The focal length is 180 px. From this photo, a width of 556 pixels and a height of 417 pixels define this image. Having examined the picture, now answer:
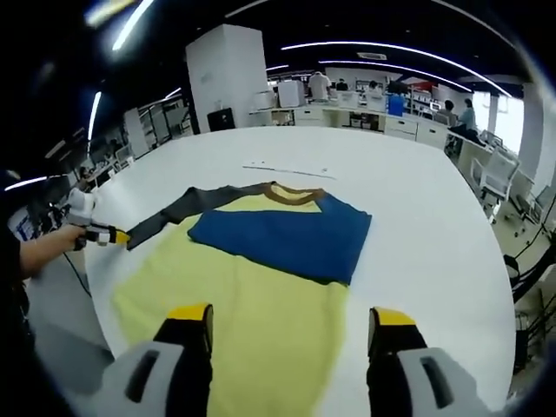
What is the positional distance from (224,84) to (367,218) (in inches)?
123.92

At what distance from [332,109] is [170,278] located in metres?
2.360

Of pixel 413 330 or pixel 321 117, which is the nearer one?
pixel 413 330

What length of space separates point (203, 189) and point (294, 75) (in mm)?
6001

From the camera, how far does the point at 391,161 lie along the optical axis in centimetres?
49.8

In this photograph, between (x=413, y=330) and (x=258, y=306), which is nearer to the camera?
(x=413, y=330)

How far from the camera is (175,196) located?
0.456 metres

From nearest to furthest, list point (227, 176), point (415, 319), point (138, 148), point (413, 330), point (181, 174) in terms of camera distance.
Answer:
point (413, 330)
point (415, 319)
point (227, 176)
point (181, 174)
point (138, 148)

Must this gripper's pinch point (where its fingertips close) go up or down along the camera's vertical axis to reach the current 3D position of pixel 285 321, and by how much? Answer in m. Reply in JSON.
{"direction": "down", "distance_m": 0.056}

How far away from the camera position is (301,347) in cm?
16.0

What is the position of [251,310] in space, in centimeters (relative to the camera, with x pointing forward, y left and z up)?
(19.7, 4.1, -10.6)

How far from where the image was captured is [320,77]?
10.454 ft

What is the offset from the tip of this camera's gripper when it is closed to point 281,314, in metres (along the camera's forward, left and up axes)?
(0.063, 0.017, -0.051)

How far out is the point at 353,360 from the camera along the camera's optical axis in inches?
5.51

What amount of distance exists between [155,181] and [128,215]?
9.31 inches

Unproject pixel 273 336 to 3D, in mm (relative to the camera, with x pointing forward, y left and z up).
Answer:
(172, 14, -126)

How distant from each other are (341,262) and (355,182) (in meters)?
0.249

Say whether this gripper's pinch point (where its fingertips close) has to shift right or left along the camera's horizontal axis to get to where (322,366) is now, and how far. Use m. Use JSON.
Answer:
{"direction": "right", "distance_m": 0.026}

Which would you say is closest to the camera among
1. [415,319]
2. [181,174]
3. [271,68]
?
[415,319]

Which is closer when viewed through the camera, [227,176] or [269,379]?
[269,379]

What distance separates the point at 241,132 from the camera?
99.8cm

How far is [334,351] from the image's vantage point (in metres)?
0.151

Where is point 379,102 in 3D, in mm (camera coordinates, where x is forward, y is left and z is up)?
(1641, -1115, 1434)

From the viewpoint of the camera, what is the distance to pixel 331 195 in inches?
14.43

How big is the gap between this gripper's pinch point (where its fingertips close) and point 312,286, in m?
0.093

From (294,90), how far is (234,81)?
1.098 m

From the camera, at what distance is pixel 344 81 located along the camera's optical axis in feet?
13.990
